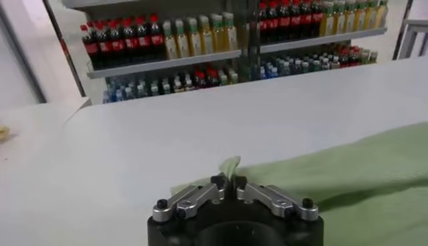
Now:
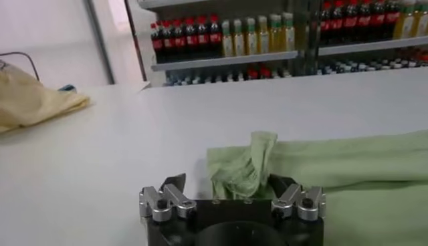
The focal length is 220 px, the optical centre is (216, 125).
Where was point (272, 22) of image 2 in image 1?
[214, 22]
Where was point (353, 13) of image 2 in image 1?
[286, 13]
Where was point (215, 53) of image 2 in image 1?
[159, 55]
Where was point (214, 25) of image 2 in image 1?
[154, 26]
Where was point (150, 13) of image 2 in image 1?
[79, 13]
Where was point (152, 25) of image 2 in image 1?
[83, 27]
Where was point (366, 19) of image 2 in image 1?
[297, 19]
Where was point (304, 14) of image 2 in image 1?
[243, 12]
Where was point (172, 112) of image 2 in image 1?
[120, 136]
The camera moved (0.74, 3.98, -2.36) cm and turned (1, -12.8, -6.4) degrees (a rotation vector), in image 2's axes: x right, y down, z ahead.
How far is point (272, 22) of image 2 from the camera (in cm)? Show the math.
In image 1: (214, 22)
Lens distortion: small
Without the rotation = (214, 22) rotated by (-1, 12.8, 6.4) degrees = (275, 27)
Shift in y = 27 − 22 = 5 px, too small to triangulate
Depth by eye ≈ 125.8 cm
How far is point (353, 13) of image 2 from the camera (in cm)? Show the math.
In image 1: (286, 13)
Lens distortion: small
Without the rotation = (286, 13) rotated by (-1, 12.8, 6.4) degrees = (358, 18)
Shift in x = 358 − 353 = 5 px, too small to triangulate
Depth by eye ≈ 119.0 cm
